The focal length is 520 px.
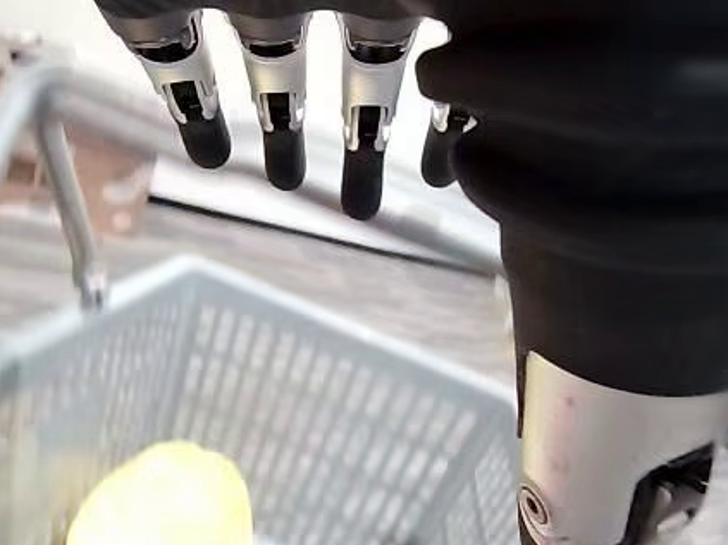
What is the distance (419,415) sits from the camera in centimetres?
33.9

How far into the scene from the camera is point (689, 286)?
7.6cm

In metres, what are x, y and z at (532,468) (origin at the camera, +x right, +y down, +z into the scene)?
(0.036, 0.042, 0.111)

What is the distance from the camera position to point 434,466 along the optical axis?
0.347 metres

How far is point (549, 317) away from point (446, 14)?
52 millimetres

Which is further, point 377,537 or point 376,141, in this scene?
point 377,537

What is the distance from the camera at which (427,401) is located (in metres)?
0.335

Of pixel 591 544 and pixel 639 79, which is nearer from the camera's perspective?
pixel 639 79

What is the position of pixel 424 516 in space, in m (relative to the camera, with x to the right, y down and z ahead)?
(0.042, 0.171, 0.356)

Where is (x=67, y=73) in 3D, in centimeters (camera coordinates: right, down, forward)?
(-10.5, -7.1, 18.4)

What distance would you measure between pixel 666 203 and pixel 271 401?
31.5 centimetres

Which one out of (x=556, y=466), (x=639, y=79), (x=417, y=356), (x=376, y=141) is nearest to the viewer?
(x=639, y=79)

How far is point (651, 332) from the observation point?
0.082 m

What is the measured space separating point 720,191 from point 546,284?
29 mm

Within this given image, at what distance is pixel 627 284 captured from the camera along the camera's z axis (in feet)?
0.256

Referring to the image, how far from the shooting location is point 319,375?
336mm

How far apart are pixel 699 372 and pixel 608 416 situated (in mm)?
17

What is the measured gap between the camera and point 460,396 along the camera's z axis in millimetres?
328

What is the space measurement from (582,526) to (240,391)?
0.880 feet

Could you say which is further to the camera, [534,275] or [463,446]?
[463,446]

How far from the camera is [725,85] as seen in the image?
0.159ft

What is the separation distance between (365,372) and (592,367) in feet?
0.819

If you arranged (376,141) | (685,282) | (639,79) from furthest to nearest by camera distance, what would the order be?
(376,141) → (685,282) → (639,79)
